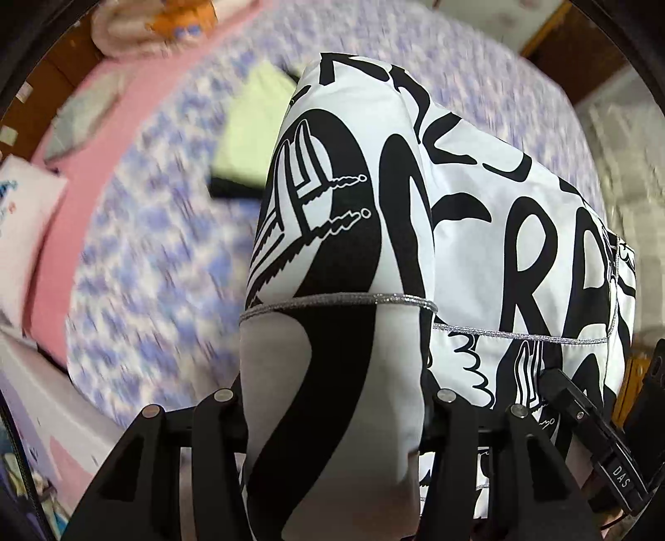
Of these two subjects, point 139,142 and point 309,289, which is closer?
point 309,289

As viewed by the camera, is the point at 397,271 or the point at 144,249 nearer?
the point at 397,271

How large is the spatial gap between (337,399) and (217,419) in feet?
0.12

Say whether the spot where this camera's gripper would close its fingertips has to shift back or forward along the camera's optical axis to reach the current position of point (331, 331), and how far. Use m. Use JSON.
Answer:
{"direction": "back", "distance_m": 0.063}

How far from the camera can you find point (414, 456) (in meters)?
0.06

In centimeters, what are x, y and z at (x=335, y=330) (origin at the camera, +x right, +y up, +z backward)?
(0.1, -1.3, -6.8)

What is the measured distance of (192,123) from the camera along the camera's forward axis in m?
0.40

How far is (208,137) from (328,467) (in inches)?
21.32

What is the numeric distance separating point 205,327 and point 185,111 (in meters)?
0.46

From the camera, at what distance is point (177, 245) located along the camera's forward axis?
0.38 meters

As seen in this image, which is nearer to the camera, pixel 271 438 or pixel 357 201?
pixel 271 438

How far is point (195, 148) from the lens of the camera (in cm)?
40.0

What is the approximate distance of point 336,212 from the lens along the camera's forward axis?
0.08 metres

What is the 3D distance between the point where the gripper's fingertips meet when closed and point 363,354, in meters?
0.07

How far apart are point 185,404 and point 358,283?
0.42m

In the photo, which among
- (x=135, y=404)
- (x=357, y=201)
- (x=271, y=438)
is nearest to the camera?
(x=271, y=438)

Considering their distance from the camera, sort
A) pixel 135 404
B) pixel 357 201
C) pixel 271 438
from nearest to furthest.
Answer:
pixel 271 438
pixel 357 201
pixel 135 404

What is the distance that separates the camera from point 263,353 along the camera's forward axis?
7.2 centimetres

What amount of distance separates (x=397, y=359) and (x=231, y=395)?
54 mm

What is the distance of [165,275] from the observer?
36.7 cm

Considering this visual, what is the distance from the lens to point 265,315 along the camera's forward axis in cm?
7.6

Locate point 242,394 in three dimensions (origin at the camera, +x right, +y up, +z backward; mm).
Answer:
(-29, -37, -74)

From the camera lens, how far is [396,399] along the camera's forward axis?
0.211 feet

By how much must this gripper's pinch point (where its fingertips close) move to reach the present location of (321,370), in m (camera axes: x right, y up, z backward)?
(-0.003, 0.011, 0.065)

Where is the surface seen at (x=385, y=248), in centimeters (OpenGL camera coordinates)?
(1.7, 1.0, -7.8)

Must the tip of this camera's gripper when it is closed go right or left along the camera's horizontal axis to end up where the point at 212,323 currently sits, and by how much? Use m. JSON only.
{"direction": "left", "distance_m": 0.186}

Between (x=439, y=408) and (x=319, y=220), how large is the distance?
7.3cm
